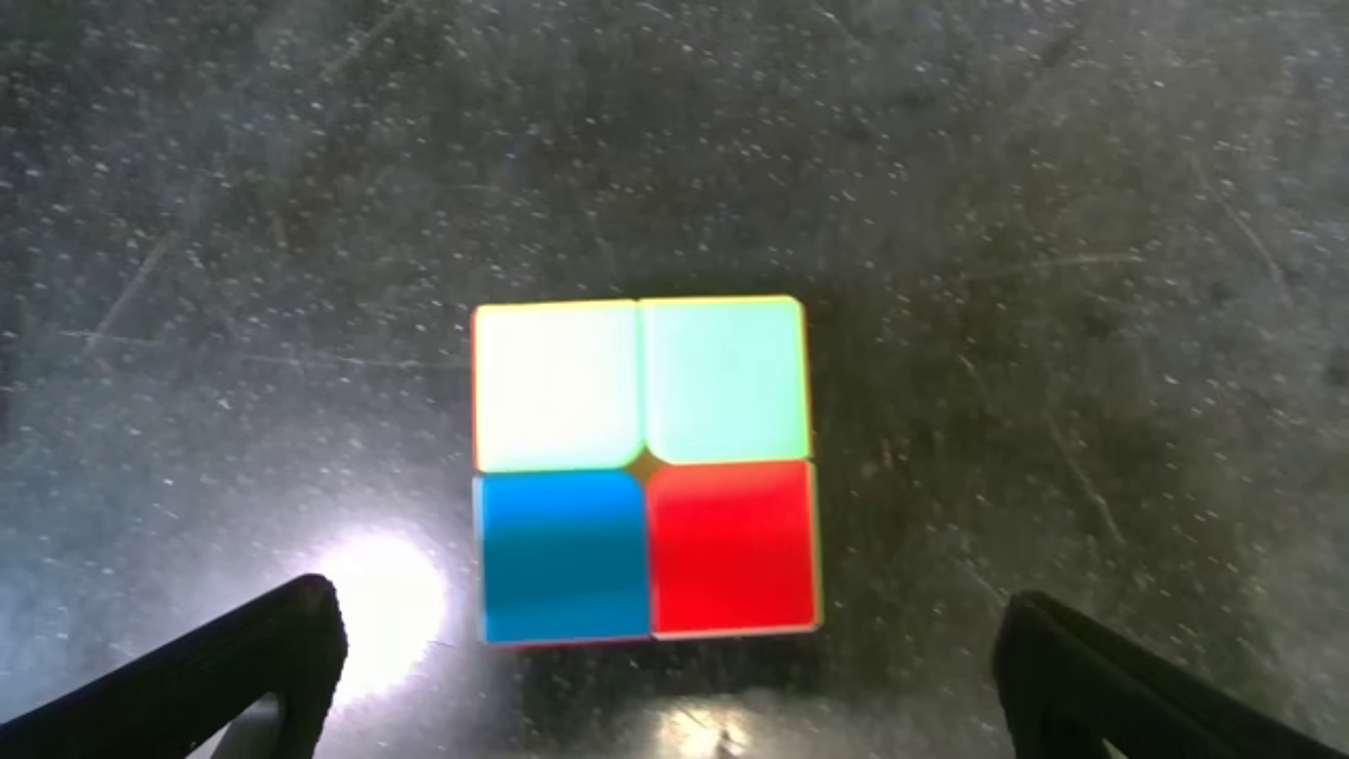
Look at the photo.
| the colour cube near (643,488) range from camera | 0.109 m |
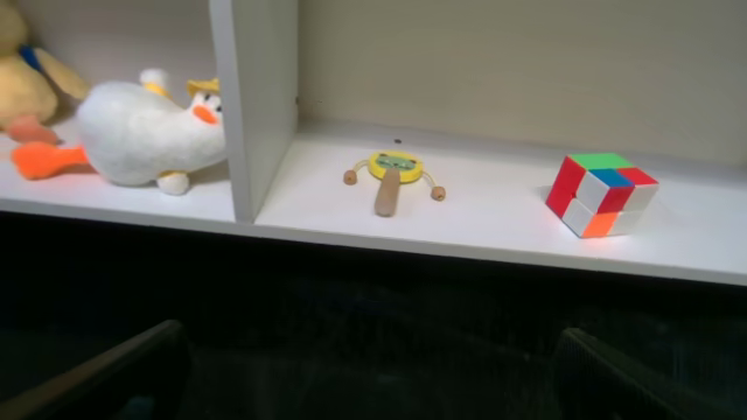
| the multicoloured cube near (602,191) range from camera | 0.273 m |
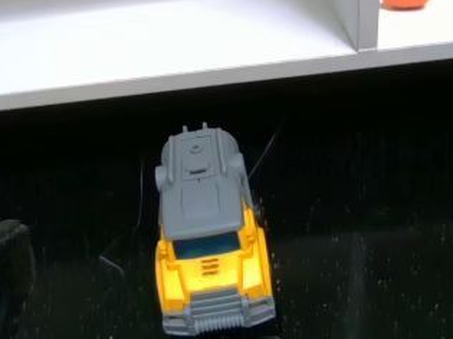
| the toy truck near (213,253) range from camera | 0.223 m |
